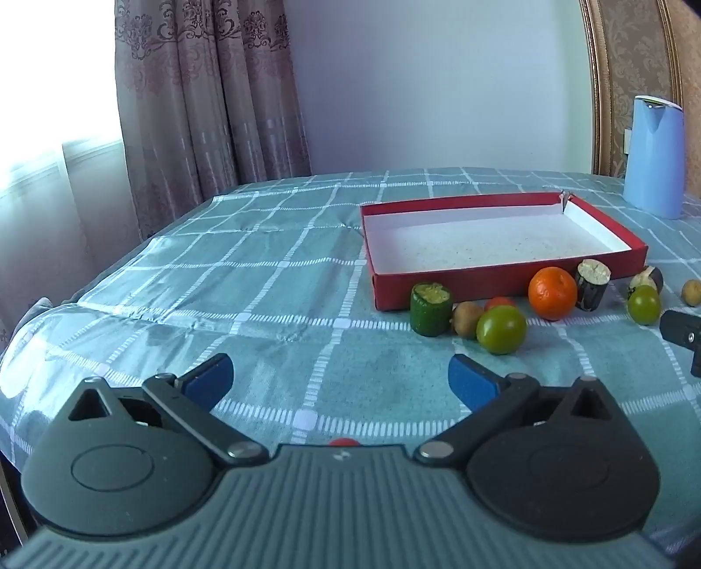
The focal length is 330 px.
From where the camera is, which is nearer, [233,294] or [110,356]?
[110,356]

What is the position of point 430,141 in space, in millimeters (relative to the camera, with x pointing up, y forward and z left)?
(549, 1204, -361)

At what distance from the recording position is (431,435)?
6.11 inches

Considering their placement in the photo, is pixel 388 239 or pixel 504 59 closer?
pixel 388 239

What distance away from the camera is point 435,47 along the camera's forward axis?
993 millimetres

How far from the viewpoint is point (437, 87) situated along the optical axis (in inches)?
42.50

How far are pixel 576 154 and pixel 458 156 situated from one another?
1.611 feet

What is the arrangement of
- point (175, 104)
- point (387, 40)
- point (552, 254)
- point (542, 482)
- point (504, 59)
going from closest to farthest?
point (542, 482), point (552, 254), point (175, 104), point (504, 59), point (387, 40)

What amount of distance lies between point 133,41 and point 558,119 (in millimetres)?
1485

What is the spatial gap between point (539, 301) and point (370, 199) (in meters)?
0.384

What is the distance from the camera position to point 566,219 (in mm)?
394

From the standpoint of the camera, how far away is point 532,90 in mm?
912

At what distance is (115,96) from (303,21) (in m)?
0.923

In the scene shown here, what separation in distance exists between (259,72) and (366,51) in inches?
17.71

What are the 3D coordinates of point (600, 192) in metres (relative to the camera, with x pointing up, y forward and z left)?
(0.181, 0.517, -0.554)

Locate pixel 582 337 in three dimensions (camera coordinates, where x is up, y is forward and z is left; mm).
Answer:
(-47, 200, -188)

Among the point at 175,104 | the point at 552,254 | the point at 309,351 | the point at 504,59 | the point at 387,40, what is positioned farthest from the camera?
the point at 387,40

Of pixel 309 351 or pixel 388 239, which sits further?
pixel 388 239

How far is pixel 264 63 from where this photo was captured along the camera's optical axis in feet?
3.753

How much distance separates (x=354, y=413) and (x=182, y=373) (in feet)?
0.419

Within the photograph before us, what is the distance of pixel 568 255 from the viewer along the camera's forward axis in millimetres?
312

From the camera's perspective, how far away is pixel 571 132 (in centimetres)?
91.0

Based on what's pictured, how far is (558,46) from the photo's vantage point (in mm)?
761
